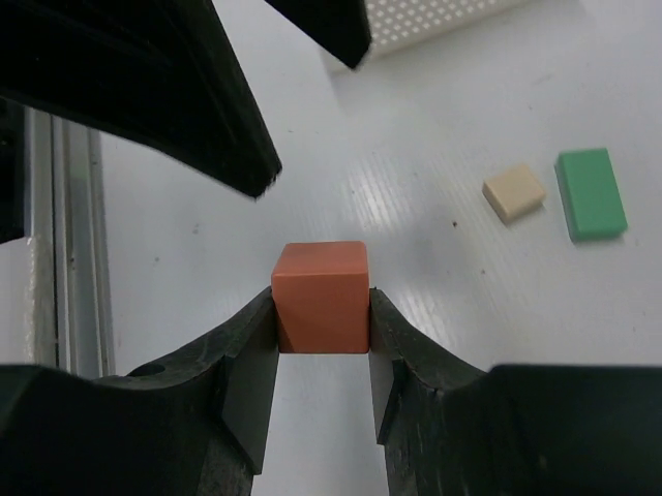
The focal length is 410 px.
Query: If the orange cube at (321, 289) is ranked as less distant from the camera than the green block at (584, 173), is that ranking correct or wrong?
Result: correct
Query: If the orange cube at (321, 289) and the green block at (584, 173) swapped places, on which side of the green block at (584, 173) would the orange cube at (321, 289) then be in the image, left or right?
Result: right
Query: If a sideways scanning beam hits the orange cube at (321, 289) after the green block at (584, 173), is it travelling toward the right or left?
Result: left
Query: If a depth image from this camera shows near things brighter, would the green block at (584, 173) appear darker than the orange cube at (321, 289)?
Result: yes
